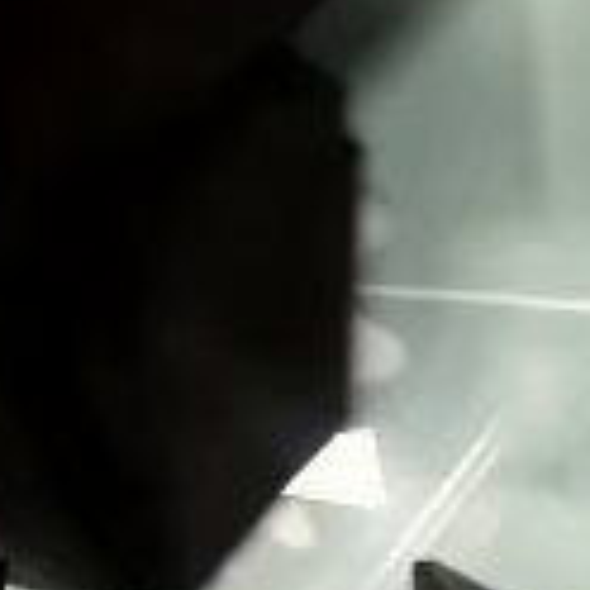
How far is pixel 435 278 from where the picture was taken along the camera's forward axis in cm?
16.5

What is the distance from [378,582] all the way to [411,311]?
2.34 inches

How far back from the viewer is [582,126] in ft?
0.47

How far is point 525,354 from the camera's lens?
16.3 centimetres

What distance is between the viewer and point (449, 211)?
0.16 m

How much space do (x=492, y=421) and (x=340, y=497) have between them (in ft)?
0.12

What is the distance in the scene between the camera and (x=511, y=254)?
0.16m

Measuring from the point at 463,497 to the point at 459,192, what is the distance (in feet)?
0.17

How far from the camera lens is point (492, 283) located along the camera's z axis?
0.16m

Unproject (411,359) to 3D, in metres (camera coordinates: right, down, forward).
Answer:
(0.018, 0.010, 0.174)

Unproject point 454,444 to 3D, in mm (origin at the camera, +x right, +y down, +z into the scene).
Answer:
(26, 24, 177)

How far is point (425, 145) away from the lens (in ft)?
0.51

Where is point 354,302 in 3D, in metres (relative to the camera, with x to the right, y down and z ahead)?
(0.009, 0.001, 0.175)

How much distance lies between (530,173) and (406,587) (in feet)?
0.28

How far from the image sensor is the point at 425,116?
15.4 centimetres

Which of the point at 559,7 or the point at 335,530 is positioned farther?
the point at 335,530

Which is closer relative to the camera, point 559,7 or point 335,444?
point 559,7

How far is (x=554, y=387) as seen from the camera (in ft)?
0.54

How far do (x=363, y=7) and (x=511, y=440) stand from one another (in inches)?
2.71

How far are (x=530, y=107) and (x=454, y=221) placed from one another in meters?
0.02
